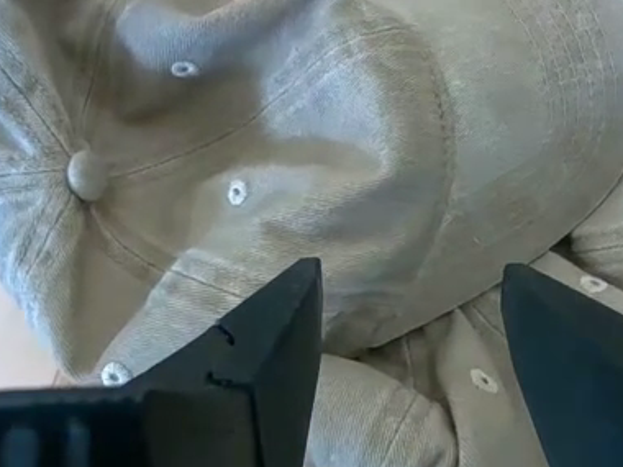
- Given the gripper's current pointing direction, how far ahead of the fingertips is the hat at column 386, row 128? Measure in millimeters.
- 45 millimetres
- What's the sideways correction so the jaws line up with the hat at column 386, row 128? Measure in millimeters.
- 6 millimetres to the left
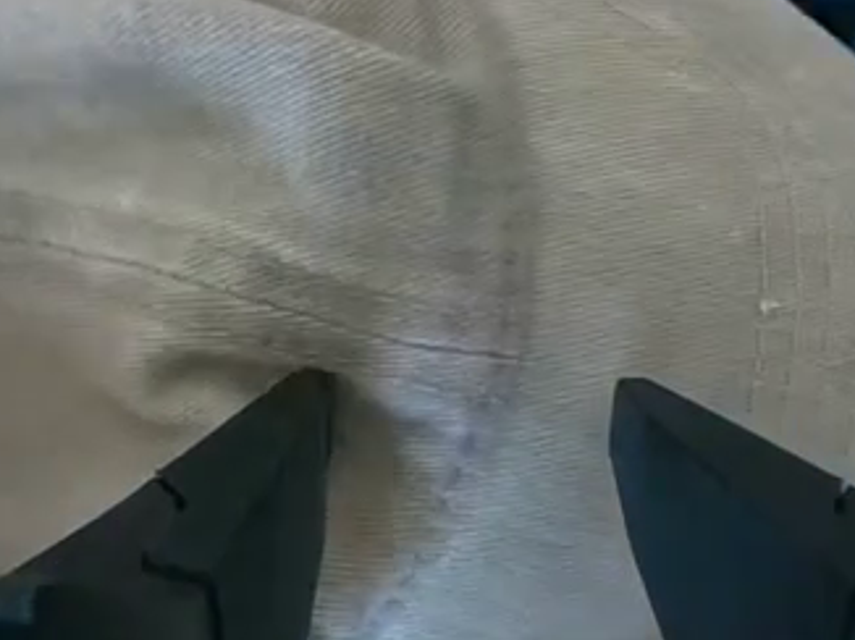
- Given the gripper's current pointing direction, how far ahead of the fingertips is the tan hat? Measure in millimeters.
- 21 millimetres
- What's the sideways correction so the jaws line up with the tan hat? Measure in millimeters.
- 50 millimetres to the left
